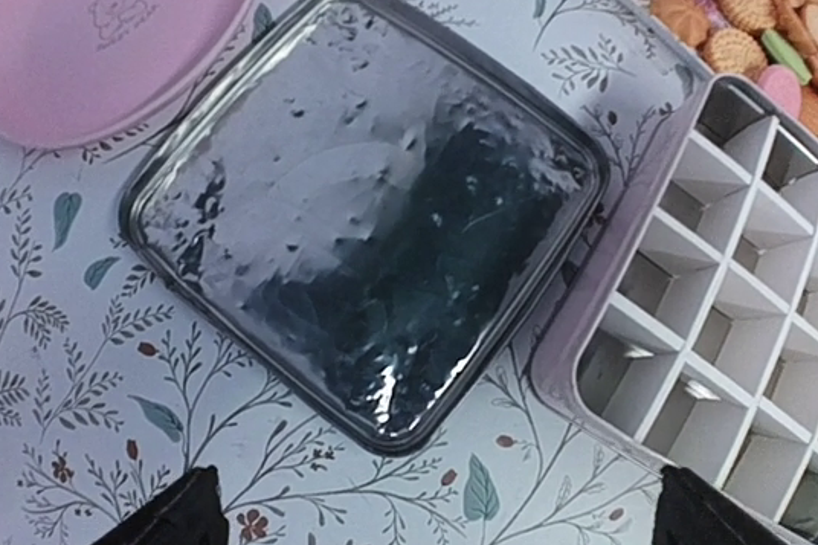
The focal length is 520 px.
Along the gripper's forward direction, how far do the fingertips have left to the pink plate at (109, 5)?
It's 22.3 centimeters.

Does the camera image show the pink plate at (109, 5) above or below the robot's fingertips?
The pink plate at (109, 5) appears above the robot's fingertips in the camera image.

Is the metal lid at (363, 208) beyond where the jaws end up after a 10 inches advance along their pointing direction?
no

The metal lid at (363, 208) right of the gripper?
no

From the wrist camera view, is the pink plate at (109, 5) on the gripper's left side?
yes

